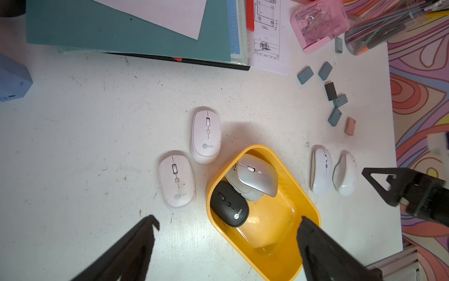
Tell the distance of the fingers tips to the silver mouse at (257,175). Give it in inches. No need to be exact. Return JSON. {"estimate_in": 8}
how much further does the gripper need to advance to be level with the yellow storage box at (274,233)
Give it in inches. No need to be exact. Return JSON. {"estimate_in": 7}
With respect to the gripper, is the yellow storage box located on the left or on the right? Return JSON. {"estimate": "right"}
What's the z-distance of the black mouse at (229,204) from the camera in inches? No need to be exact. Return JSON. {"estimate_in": 12}
